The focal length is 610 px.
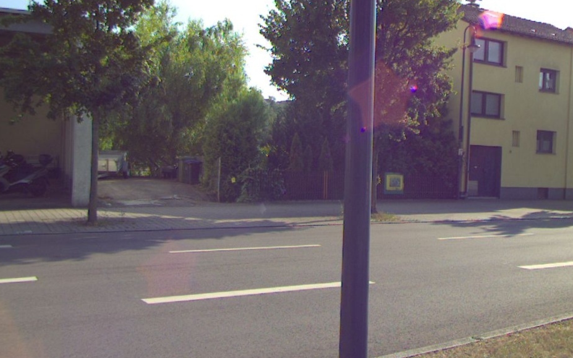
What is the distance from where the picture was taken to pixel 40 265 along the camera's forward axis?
846 centimetres

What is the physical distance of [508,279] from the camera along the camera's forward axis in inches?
317

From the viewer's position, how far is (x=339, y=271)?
27.6 feet

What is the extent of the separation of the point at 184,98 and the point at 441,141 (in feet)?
38.2

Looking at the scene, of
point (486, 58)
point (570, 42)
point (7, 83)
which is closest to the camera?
point (7, 83)

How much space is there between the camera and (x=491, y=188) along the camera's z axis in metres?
26.5

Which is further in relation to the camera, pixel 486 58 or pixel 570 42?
pixel 570 42

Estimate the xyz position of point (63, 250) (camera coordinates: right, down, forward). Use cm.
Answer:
(-356, 110, 992)

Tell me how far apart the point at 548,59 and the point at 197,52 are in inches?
633

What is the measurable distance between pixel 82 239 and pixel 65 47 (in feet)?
17.0

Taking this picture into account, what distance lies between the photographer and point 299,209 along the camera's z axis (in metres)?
18.1

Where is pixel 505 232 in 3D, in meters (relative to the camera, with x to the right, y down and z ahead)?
(5.04, 1.17, 13.81)

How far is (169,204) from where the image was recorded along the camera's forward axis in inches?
712

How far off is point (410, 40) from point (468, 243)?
747 centimetres

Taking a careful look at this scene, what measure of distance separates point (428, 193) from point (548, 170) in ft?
24.4

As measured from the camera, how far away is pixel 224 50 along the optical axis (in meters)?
28.0

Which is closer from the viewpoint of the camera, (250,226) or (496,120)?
(250,226)

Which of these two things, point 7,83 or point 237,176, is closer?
point 7,83

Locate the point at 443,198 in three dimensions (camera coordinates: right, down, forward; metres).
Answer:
(6.17, 0.71, 23.60)

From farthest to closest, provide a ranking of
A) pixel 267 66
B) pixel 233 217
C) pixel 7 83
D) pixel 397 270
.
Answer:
1. pixel 267 66
2. pixel 233 217
3. pixel 7 83
4. pixel 397 270

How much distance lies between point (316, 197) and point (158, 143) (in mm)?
10645

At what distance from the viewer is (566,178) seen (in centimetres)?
2864

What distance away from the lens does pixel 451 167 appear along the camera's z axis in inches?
1007
